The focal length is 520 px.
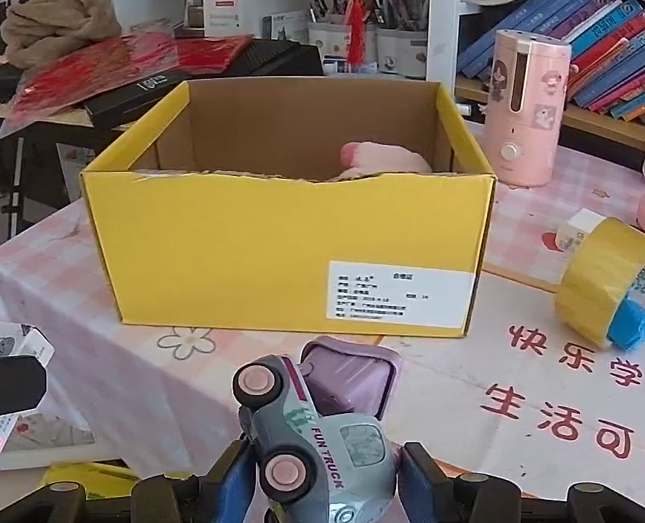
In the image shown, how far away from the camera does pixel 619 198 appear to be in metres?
0.544

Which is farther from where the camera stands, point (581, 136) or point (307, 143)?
point (581, 136)

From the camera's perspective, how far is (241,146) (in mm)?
497

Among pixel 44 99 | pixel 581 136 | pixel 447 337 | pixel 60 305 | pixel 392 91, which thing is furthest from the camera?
pixel 44 99

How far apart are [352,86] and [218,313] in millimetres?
247

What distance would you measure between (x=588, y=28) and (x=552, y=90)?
0.913 feet

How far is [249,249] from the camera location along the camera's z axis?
1.022 ft

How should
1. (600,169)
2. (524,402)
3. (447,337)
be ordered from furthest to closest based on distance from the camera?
(600,169)
(447,337)
(524,402)

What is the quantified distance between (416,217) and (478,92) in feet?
1.745

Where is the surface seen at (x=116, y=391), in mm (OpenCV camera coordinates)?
(-160, 97, 378)

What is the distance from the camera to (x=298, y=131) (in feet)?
1.592

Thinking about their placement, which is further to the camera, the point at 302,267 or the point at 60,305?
the point at 60,305

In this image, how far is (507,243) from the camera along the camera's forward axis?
0.445m

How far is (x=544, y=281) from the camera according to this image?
39.9cm

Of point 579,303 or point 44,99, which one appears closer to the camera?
point 579,303

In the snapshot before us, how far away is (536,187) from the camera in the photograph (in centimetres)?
55.0

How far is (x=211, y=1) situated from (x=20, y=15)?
19.11 inches

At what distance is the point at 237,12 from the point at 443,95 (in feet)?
2.253

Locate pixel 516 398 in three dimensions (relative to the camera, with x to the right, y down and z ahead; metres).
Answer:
(0.118, 0.081, 0.297)

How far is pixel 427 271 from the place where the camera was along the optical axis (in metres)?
0.313

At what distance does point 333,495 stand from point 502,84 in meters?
0.497

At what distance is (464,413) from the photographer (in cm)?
28.8

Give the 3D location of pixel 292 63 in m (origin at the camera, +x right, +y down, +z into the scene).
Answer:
(-0.049, -0.328, 0.826)
